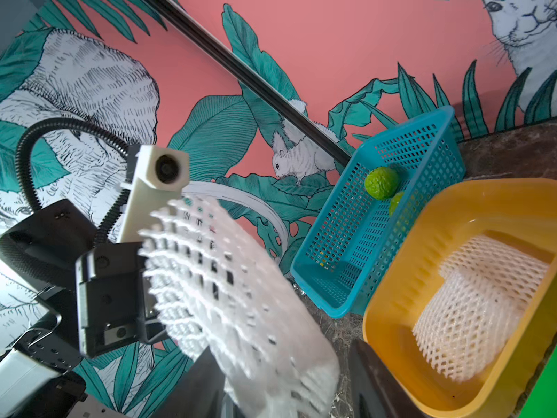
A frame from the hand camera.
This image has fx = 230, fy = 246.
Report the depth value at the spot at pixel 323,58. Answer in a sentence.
The spot at pixel 323,58 sits 20.5 in from the camera.

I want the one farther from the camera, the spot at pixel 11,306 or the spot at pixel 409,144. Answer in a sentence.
Of the spot at pixel 11,306 and the spot at pixel 409,144, the one sitting further away is the spot at pixel 11,306.

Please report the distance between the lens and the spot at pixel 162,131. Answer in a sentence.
The scene depth at the spot at pixel 162,131 is 27.2 in.

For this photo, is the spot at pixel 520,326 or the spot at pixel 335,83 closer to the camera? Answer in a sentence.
Checking the spot at pixel 520,326 against the spot at pixel 335,83, the one with less depth is the spot at pixel 520,326.

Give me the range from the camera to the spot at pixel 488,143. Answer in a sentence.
From the look of it, the spot at pixel 488,143 is 14.9 in from the camera.

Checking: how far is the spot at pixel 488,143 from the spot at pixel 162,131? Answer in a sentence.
Measured point to point, the spot at pixel 488,143 and the spot at pixel 162,131 are 29.8 in apart.

